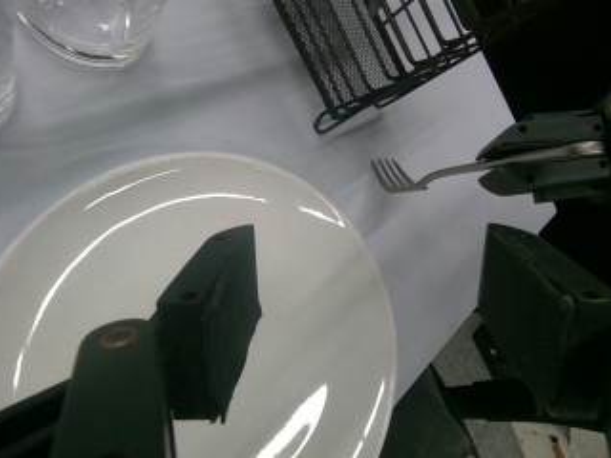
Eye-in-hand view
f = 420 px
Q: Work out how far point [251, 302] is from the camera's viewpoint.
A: 3.7 inches.
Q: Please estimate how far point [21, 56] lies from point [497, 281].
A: 8.6 inches.
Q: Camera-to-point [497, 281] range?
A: 3.4 inches.
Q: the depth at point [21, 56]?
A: 7.6 inches.
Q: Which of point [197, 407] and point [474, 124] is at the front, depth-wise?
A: Point [197, 407].
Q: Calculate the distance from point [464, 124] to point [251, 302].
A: 13.5 inches.
